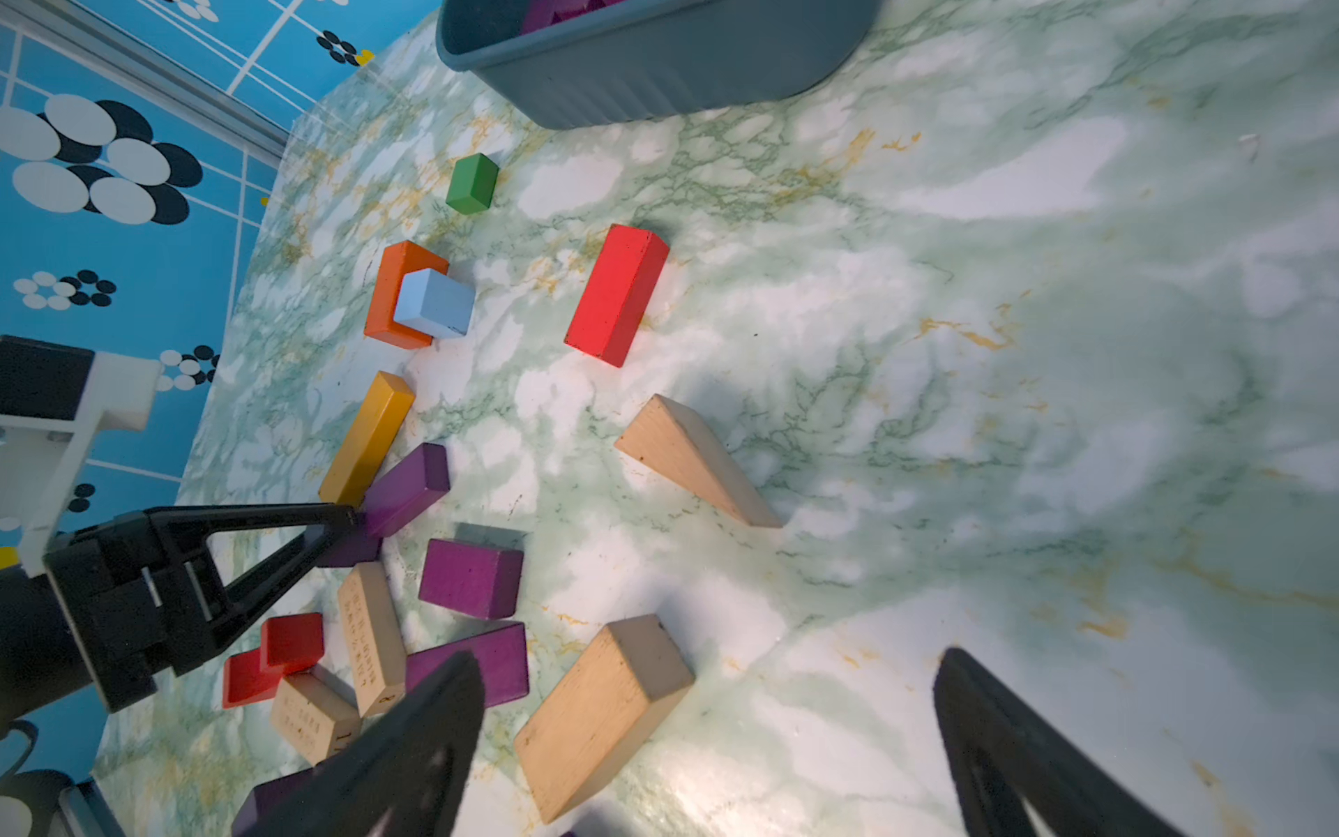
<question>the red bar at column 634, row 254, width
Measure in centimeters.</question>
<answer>3.0 centimetres</answer>
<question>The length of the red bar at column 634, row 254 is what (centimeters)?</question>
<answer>5.9 centimetres</answer>
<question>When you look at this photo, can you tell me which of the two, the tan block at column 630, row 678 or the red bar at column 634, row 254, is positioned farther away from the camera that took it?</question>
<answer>the red bar</answer>
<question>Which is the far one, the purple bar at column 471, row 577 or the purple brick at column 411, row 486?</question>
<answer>the purple brick</answer>
